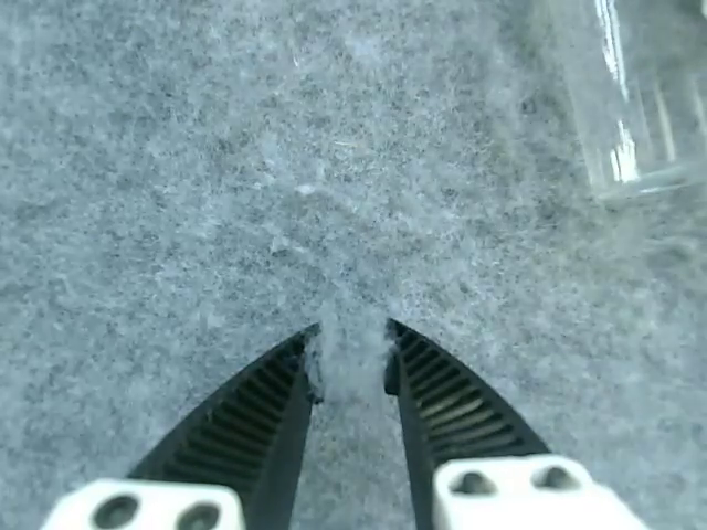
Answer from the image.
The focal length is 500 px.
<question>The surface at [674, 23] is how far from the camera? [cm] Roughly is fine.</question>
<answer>approx. 13 cm</answer>
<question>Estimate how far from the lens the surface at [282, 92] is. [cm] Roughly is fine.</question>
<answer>approx. 14 cm</answer>
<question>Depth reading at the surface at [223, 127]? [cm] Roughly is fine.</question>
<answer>approx. 14 cm</answer>
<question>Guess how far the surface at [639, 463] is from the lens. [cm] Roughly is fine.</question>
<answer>approx. 13 cm</answer>
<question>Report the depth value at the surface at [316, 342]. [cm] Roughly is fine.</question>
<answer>approx. 13 cm</answer>
